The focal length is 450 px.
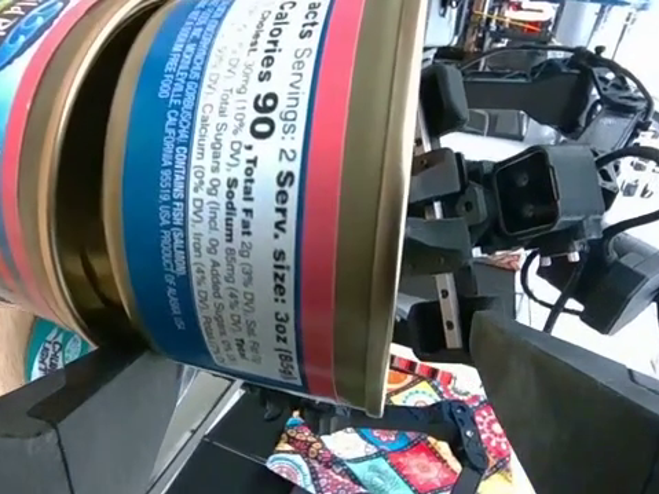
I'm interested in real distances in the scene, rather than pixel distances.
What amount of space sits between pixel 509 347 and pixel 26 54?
0.108 metres

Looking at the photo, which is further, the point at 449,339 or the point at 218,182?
the point at 449,339

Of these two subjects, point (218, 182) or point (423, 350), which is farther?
point (423, 350)

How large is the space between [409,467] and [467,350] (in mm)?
2685

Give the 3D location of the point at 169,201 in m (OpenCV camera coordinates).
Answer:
(-0.025, -0.007, 0.067)

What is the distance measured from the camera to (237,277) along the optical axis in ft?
0.226

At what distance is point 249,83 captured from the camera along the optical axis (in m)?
0.066

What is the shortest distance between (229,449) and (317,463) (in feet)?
1.652

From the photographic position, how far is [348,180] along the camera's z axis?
6.2 centimetres

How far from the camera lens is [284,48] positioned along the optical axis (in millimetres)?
66

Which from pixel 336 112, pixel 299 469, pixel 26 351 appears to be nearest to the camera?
pixel 336 112

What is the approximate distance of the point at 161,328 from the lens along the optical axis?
79 millimetres

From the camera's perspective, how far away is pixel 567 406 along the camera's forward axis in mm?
78

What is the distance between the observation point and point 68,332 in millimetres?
160

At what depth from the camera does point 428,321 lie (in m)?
0.304

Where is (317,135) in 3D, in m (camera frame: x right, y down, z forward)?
(-0.002, -0.016, 0.063)

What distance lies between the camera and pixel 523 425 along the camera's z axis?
8.9 cm

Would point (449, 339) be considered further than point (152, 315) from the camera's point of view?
Yes

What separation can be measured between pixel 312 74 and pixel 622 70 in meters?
0.617

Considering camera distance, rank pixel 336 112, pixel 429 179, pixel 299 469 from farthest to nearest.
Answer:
pixel 299 469 > pixel 429 179 > pixel 336 112

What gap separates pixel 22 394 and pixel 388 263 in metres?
0.057

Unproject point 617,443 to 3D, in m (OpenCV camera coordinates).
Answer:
(0.042, 0.029, 0.068)
